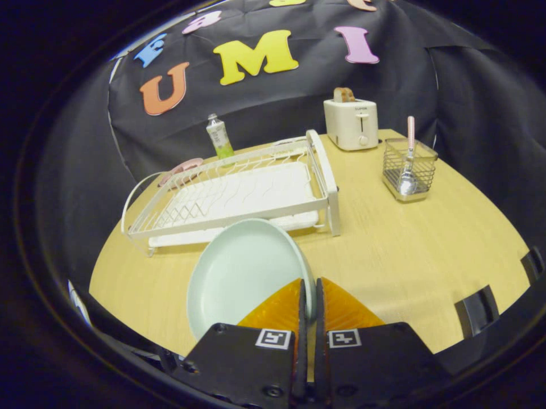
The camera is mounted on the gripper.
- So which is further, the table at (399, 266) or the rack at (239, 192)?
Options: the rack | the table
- the rack
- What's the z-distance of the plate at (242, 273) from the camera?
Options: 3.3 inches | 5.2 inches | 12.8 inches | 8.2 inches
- 8.2 inches
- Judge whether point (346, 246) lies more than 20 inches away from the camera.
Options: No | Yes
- No
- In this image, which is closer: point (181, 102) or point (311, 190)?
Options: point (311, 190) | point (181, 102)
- point (311, 190)
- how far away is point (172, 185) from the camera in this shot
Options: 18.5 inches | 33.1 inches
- 18.5 inches
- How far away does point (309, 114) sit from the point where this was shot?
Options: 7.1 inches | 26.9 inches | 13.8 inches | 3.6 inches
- 26.9 inches
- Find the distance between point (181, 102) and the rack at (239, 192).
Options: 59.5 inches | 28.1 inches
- 28.1 inches
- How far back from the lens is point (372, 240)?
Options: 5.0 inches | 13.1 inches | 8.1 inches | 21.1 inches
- 8.1 inches
